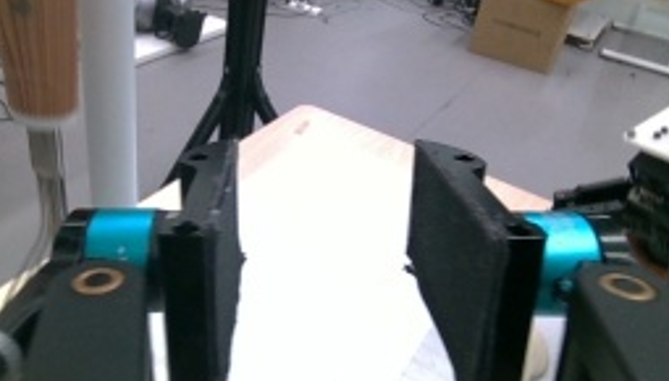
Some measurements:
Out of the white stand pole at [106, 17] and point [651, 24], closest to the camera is the white stand pole at [106, 17].
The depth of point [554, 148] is 230.2 centimetres.
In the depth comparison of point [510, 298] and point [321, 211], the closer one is point [510, 298].
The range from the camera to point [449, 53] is 300.1 centimetres.
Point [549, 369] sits 52.0 centimetres from the camera.
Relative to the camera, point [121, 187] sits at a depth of 21.5 centimetres.
